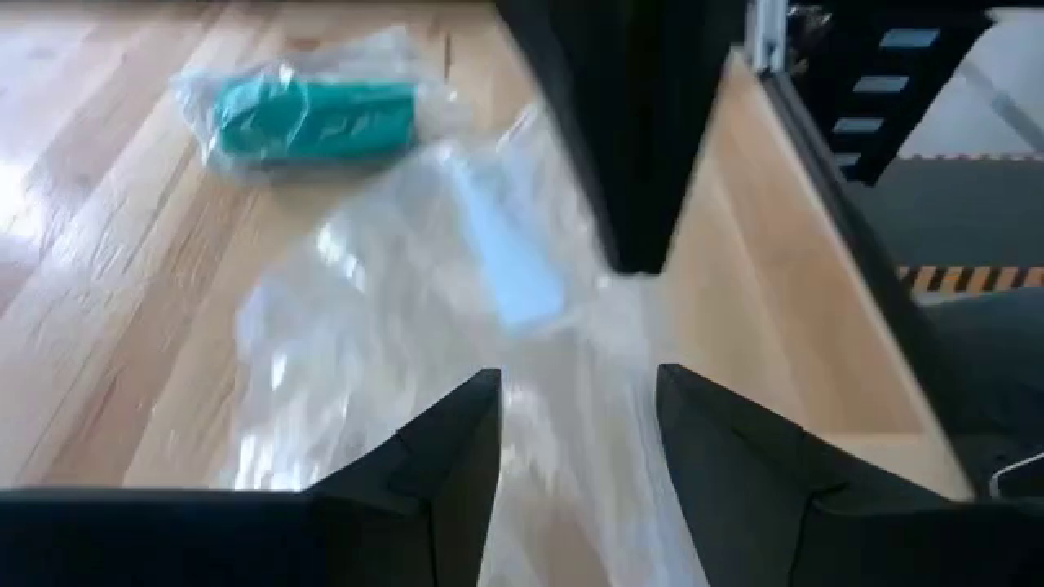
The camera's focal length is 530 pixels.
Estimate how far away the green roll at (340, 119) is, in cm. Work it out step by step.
Real span ~ 9.8 cm
Opposite edges: (214, 119), (413, 119)
Span in the image = 413 - 214 = 199 px
Depth = focal length * real span / span in the image = 530 * 9.8 / 199 = 26.1 cm
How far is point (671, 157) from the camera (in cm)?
9.7
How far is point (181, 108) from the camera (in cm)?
33.7
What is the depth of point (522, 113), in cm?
34.3
